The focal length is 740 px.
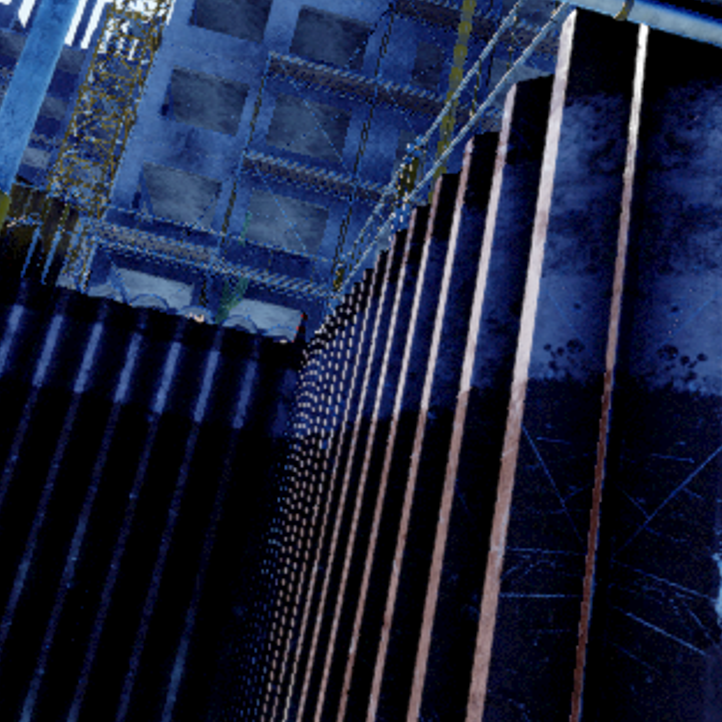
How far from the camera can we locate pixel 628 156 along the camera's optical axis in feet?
6.76

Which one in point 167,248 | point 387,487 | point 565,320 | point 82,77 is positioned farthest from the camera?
point 82,77

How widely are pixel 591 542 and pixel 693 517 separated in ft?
0.79

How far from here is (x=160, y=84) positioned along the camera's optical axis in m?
25.9

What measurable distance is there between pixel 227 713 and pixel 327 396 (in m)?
4.08

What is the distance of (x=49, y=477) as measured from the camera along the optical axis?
8985 mm

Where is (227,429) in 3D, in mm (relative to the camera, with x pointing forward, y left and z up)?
(9489, 1700, -790)

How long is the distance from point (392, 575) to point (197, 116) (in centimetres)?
3129

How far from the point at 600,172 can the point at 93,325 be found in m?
8.25

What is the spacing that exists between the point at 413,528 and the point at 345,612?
1105mm

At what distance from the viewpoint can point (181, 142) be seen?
2577 centimetres

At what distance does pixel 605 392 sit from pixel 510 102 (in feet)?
4.50

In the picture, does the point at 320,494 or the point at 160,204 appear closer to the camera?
the point at 320,494

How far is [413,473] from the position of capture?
10.1ft

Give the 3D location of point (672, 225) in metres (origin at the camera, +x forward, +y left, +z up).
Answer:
(1.96, -0.82, 0.37)

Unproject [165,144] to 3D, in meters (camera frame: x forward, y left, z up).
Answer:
(25.65, 7.13, 7.91)

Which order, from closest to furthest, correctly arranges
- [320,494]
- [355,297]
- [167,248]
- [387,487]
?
[387,487] < [320,494] < [355,297] < [167,248]

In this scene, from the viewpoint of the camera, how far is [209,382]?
9.46 metres

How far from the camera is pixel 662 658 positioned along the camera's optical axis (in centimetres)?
178

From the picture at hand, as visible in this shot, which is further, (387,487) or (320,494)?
(320,494)

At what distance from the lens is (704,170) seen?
1.95m

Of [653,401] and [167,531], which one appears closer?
[653,401]

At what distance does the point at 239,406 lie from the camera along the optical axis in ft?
31.2
